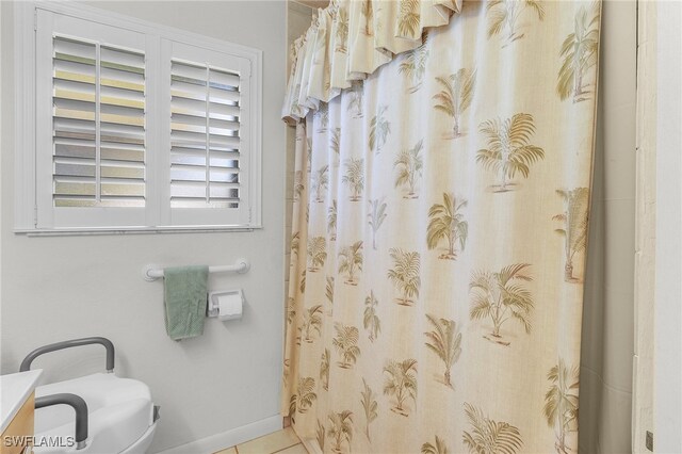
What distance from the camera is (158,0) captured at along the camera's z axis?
62.2 inches

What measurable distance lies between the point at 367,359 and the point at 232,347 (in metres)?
0.88

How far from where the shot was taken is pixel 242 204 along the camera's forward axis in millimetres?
1813

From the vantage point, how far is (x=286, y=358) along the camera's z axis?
1.94m

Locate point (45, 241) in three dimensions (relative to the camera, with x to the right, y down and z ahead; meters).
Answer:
(-1.28, 0.06, 1.40)

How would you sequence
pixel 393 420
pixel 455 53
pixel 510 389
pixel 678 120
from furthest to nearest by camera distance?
pixel 393 420 > pixel 455 53 > pixel 510 389 > pixel 678 120

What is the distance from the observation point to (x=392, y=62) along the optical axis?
1228 mm

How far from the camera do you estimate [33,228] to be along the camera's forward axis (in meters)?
1.36

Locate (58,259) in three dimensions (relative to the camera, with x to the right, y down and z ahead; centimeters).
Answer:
(-125, 14, 142)

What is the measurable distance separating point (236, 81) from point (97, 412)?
1.62 meters

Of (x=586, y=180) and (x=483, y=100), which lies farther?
(x=483, y=100)

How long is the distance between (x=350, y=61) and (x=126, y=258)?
1.37m

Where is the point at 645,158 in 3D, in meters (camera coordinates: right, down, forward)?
(0.51, -0.11, 0.54)

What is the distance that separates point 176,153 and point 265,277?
82cm

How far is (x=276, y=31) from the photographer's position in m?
1.89

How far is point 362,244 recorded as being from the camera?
1374 millimetres

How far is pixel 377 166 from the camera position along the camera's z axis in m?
1.28

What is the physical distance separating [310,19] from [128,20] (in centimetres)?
101

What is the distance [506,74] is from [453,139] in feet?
0.71

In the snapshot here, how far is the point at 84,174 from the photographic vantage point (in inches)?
56.7

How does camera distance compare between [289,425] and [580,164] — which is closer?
[580,164]

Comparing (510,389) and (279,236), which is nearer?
(510,389)

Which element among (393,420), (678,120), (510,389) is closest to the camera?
(678,120)
